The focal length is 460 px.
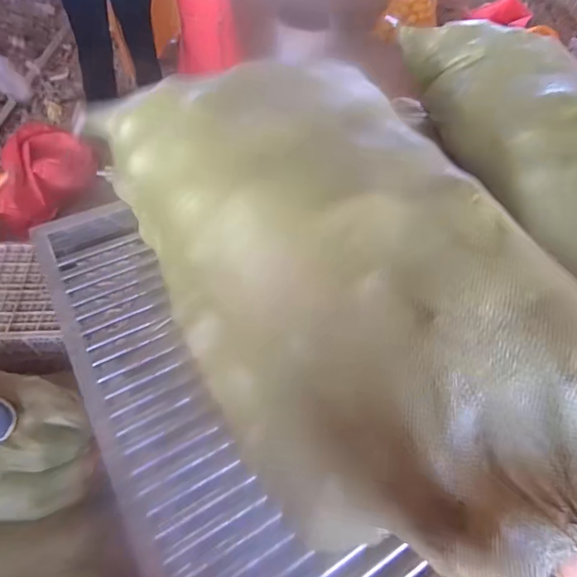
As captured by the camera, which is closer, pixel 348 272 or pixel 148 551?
pixel 348 272

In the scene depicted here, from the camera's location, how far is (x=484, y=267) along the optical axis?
436mm

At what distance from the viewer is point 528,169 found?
0.586 m

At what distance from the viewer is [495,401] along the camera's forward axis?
1.391ft

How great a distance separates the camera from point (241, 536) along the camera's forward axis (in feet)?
2.221

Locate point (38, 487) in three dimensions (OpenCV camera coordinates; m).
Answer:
(-0.602, 0.474, 1.211)

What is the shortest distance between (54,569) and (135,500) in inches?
26.33

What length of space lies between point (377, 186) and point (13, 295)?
1.400m

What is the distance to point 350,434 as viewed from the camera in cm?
44.7

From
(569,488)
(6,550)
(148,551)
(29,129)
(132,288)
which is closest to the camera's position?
(569,488)

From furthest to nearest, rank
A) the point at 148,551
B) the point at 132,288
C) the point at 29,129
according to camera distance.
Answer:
the point at 29,129 → the point at 132,288 → the point at 148,551

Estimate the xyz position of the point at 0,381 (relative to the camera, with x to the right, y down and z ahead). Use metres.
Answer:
(-0.715, 0.223, 1.222)

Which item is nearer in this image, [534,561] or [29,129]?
[534,561]

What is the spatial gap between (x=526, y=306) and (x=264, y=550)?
0.486 metres

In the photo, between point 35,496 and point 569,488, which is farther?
point 35,496

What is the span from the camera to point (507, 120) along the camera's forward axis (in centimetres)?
62.2

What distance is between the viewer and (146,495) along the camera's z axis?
67.9 centimetres

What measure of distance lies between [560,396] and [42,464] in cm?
121.0

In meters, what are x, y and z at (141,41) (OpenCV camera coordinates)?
(-0.572, -0.973, 1.756)

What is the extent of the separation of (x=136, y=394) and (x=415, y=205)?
54.2cm

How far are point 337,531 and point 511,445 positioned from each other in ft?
1.123

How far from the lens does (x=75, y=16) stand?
1.672 metres

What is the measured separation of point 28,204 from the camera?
1774mm
